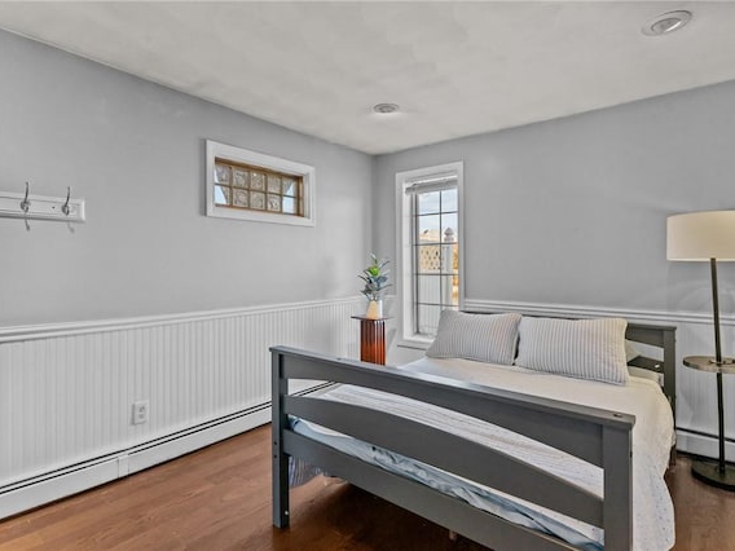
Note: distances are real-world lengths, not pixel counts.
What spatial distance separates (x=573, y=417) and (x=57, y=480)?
255 centimetres

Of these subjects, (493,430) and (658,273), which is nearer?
(493,430)

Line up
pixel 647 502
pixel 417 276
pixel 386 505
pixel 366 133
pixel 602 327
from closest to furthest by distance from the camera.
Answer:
pixel 647 502
pixel 386 505
pixel 602 327
pixel 366 133
pixel 417 276

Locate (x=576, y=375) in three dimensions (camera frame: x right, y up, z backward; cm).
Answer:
(126, -60, -256)

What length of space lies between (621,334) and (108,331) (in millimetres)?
3049

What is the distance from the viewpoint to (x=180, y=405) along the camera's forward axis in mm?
2813

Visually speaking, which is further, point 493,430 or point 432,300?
point 432,300

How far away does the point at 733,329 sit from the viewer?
2677 mm

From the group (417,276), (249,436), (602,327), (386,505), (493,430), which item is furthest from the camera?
(417,276)

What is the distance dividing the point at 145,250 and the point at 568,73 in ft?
9.15

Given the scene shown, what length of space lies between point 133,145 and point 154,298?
3.09ft

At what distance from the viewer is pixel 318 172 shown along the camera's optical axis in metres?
3.83

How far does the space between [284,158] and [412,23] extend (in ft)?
5.69

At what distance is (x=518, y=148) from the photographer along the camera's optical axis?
3.52 m

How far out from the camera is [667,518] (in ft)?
4.90

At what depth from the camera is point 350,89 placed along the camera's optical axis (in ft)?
9.10

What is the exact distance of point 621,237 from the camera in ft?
10.0

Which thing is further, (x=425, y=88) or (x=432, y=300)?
(x=432, y=300)

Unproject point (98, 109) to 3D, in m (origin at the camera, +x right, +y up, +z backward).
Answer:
(-1.54, 0.95, -2.43)

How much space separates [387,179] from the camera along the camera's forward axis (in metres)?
4.38

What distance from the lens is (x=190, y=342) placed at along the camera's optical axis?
9.40 feet

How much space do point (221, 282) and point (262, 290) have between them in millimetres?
365

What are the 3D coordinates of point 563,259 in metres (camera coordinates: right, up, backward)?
(1.52, 0.13, -3.31)
